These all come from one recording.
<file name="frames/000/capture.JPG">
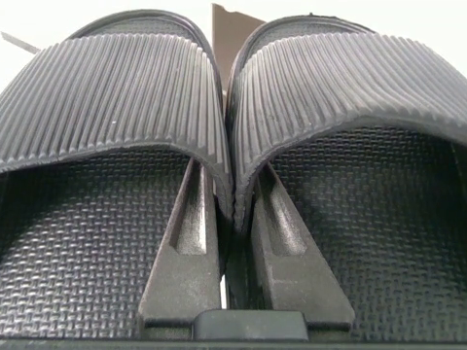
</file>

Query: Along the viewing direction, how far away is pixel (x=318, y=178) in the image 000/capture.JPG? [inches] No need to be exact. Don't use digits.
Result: six inches
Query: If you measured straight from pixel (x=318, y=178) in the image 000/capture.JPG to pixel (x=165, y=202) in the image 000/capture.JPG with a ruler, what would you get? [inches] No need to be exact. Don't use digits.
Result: three inches
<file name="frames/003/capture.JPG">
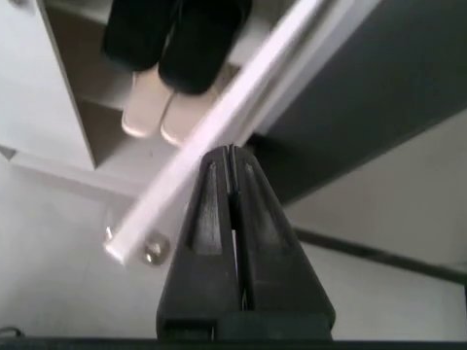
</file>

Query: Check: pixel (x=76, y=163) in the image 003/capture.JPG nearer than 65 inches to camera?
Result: yes
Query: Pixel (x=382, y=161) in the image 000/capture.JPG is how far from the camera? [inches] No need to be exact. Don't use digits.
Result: six inches
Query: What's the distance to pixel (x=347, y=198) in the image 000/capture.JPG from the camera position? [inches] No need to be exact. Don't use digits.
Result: six inches
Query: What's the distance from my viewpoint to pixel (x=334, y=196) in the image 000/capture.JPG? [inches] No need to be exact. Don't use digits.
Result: six inches
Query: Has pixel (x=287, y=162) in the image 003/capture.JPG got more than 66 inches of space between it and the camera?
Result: no
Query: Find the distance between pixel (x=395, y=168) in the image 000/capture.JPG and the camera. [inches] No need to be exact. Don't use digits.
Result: six inches
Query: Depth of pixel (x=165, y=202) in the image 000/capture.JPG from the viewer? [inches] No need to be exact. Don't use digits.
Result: six inches
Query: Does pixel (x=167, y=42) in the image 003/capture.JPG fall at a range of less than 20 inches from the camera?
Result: yes
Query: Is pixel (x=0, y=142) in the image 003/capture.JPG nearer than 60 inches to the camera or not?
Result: yes
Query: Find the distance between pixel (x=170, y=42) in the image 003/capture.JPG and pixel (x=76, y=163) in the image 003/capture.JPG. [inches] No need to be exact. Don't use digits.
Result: twenty-two inches
